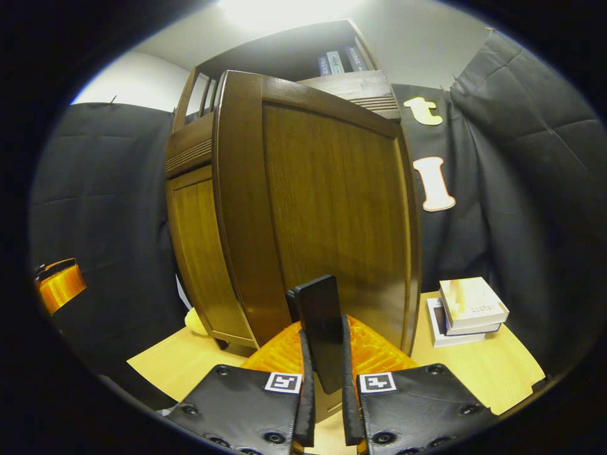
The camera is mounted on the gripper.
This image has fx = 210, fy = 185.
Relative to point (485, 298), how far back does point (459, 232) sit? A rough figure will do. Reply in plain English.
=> It's 46 cm farther away.
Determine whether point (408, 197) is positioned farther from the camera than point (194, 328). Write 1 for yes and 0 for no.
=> 0
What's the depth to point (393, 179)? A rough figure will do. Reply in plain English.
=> Somewhere near 25 cm.
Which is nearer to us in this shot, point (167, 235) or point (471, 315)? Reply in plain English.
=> Point (471, 315), it seems.
